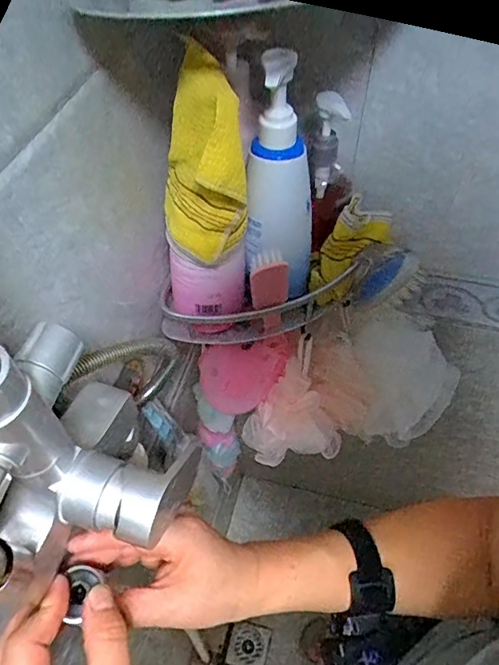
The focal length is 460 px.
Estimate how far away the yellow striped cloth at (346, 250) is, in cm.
45.8
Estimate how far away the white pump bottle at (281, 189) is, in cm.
38.1
